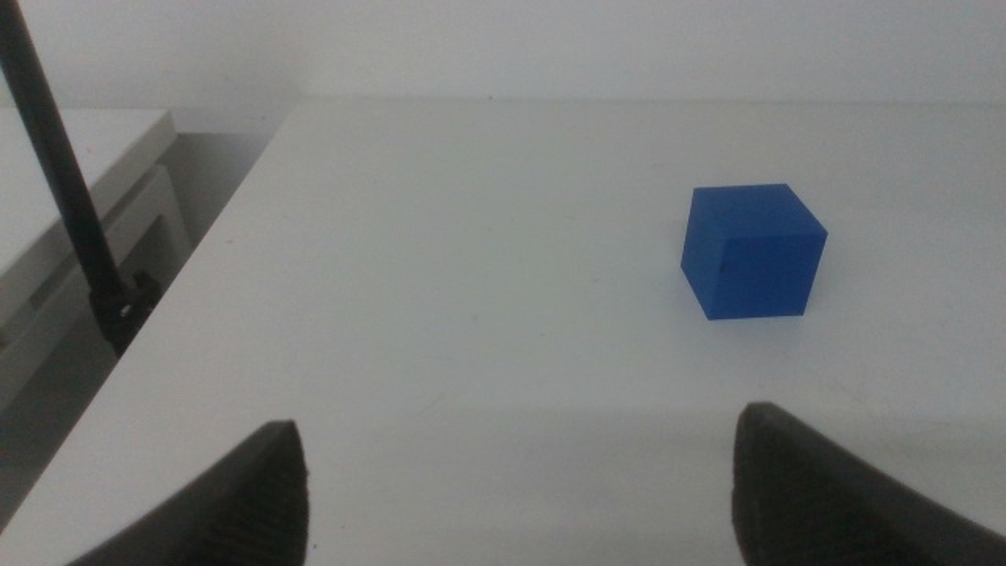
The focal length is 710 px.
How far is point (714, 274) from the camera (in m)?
0.355
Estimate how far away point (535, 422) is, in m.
0.310
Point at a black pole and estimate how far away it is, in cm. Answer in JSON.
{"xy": [120, 304], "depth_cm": 48.1}
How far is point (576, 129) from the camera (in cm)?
57.1
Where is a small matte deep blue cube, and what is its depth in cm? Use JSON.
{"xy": [756, 235], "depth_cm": 33.7}
